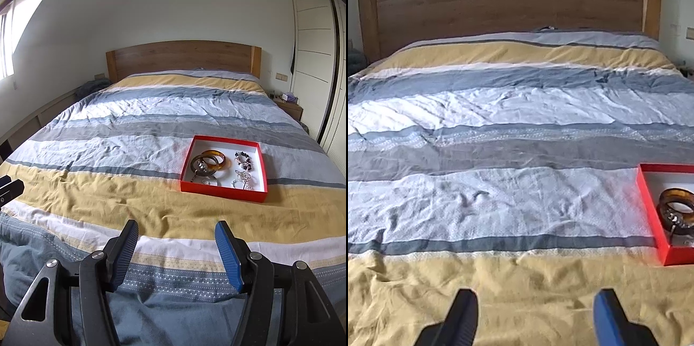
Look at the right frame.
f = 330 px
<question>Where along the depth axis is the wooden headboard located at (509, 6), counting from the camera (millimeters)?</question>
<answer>Looks like 1762 mm.</answer>
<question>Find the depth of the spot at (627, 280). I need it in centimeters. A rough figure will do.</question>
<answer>It's roughly 37 cm from the lens.</answer>
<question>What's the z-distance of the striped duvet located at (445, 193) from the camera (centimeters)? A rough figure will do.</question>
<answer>That's 54 cm.</answer>
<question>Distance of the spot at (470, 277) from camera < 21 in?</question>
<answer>yes</answer>
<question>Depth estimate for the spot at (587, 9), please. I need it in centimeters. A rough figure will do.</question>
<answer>Roughly 178 cm from the viewpoint.</answer>
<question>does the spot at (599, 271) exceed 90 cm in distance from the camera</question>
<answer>no</answer>
